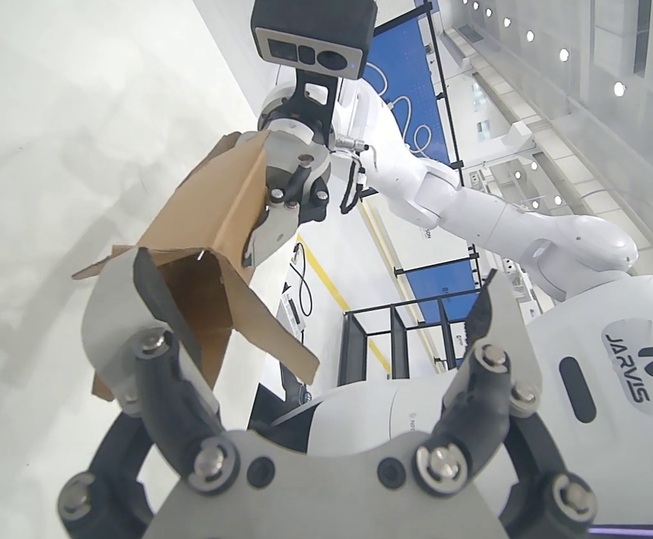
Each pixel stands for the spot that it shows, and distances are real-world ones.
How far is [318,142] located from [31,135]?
0.797ft

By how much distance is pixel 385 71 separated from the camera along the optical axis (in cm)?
264.6

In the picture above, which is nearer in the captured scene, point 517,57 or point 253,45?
point 253,45

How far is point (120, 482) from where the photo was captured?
0.229ft

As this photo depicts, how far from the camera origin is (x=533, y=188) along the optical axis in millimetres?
4836

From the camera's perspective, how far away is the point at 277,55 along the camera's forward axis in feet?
0.576

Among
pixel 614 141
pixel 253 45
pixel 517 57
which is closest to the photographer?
pixel 253 45

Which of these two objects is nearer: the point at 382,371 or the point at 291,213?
the point at 291,213

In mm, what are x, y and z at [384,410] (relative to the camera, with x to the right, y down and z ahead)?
(95, 229, 503)

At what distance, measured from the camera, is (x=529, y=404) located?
7.5 cm

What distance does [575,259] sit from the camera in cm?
41.6

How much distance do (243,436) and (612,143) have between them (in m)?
5.462

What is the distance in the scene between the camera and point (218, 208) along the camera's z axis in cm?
14.5

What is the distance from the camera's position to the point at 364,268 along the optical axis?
3.108 meters

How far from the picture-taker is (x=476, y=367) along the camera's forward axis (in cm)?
7.9

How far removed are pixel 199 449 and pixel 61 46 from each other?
1.320 ft

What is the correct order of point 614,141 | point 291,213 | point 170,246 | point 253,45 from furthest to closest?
point 614,141 > point 253,45 > point 291,213 > point 170,246

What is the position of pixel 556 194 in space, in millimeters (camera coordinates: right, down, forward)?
(3592, -1161, 4560)

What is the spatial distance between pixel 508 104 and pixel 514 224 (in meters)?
6.033

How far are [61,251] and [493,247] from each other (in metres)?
0.524

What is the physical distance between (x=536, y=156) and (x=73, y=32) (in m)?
6.125

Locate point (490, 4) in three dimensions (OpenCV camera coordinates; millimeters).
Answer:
(2831, -4569, 4806)
